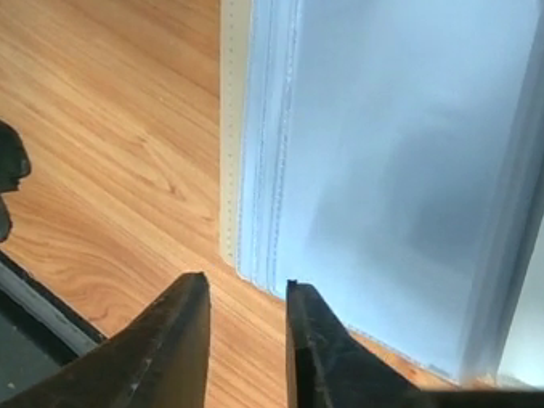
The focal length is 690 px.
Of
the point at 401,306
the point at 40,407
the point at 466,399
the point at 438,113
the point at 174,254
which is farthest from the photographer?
the point at 174,254

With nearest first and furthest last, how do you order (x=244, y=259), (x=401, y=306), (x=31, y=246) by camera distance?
(x=401, y=306)
(x=244, y=259)
(x=31, y=246)

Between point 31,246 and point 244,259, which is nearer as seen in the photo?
point 244,259

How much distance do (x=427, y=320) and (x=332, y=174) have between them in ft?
0.135

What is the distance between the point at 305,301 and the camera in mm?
125

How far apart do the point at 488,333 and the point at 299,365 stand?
71 mm

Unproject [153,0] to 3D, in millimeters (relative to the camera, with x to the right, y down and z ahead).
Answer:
(-33, -56, 192)

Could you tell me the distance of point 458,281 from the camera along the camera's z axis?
153 mm

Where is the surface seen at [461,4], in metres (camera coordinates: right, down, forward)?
(0.037, -0.039, 0.136)

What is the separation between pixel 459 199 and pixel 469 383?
45 mm

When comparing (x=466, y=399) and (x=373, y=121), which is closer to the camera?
(x=466, y=399)

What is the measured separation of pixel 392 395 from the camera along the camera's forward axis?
83 millimetres

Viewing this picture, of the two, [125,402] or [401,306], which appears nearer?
[125,402]

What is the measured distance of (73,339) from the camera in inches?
11.66

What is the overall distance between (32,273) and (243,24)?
0.514ft

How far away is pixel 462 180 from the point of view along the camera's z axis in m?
0.145

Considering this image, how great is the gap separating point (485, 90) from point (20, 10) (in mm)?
160

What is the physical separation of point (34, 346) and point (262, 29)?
7.72 inches

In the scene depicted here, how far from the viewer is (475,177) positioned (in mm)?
143

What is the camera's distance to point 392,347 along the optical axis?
17.2 cm

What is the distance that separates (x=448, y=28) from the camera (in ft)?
0.454

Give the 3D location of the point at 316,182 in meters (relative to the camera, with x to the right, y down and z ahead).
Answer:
(0.011, -0.005, 0.170)

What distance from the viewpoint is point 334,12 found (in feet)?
0.502
